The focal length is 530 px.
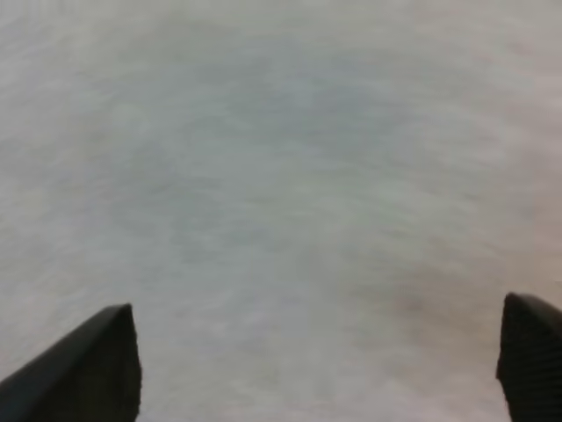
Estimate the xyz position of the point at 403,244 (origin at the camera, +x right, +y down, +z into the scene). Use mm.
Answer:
(77, 17, 356)

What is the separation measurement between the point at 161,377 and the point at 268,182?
15.1 centimetres

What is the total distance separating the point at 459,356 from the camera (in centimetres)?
33.2

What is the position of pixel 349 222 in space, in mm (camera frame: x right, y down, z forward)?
(42, 2, 366)

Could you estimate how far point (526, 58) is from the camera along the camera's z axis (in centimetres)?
38.1

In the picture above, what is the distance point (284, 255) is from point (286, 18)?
7.47 inches

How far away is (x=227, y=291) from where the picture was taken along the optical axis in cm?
36.4

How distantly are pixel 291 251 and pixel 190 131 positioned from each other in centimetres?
12.2

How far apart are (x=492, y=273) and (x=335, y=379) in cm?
12.0

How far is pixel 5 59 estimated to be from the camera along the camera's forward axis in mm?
450

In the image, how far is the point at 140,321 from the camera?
0.367 metres

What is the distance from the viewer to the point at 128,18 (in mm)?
444

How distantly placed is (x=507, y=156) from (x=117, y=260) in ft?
0.917

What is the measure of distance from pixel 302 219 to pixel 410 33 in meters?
0.163

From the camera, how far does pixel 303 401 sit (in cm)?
33.7

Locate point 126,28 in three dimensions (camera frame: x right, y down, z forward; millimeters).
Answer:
(-132, -156, 441)

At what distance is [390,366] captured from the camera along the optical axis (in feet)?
1.101

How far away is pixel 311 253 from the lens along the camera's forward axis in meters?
0.364
